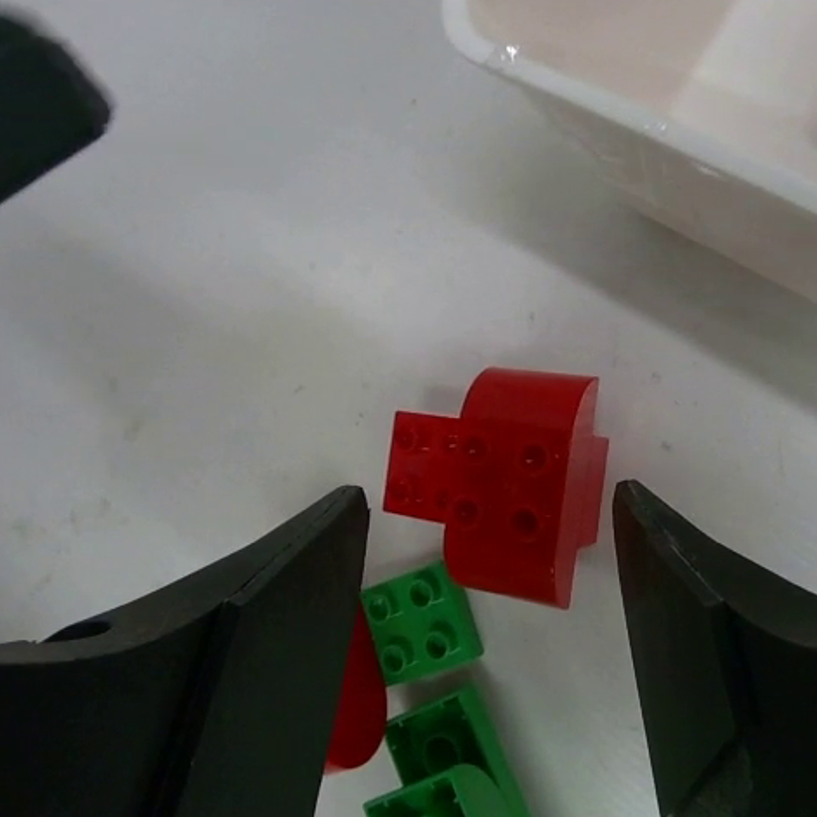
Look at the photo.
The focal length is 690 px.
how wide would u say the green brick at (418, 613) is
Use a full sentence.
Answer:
The green brick at (418, 613) is roughly 3.2cm across.
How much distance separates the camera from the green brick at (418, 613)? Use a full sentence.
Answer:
From where the picture was taken, the green brick at (418, 613) is about 21.3cm away.
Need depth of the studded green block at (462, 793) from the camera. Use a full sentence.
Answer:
In this image, the depth of the studded green block at (462, 793) is roughly 17.8cm.
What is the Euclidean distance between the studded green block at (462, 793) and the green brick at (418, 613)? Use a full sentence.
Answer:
Taking depth into account, the studded green block at (462, 793) and the green brick at (418, 613) are 5.3cm apart.
